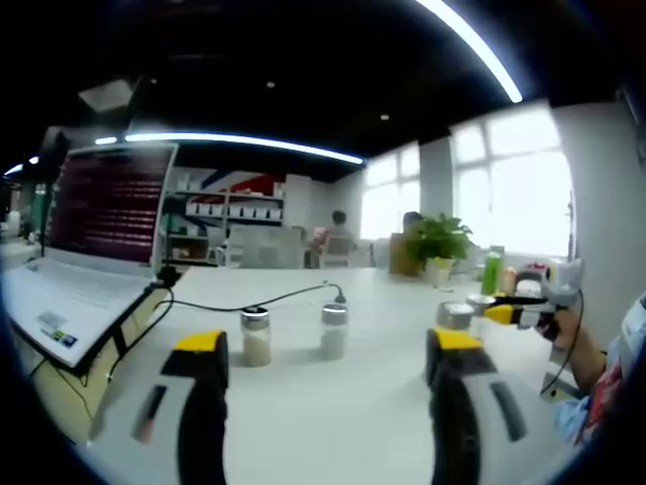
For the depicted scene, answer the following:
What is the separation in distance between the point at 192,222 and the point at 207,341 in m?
5.254

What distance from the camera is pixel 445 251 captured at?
0.980 meters

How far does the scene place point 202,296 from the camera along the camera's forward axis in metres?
0.559

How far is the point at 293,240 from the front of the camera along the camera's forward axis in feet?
5.316

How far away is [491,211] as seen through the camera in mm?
1998

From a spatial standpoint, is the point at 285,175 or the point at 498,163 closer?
the point at 498,163

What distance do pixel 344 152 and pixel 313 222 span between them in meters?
2.030

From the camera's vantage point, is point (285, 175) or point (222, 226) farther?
point (285, 175)

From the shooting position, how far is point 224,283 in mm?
751

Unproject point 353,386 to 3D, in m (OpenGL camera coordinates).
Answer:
(0.036, -0.209, -0.248)

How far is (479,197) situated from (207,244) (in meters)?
5.305

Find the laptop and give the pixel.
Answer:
[91, 243]

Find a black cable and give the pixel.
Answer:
(235,309)

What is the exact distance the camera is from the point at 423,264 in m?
1.118

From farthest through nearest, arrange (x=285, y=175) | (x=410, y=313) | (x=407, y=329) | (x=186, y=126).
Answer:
(x=285, y=175), (x=186, y=126), (x=410, y=313), (x=407, y=329)

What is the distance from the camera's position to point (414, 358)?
318mm

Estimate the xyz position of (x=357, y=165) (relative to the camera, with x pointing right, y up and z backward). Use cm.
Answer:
(68.9, 178.0, -477.2)

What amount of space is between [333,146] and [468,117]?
2.637 meters

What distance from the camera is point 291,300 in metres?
0.646
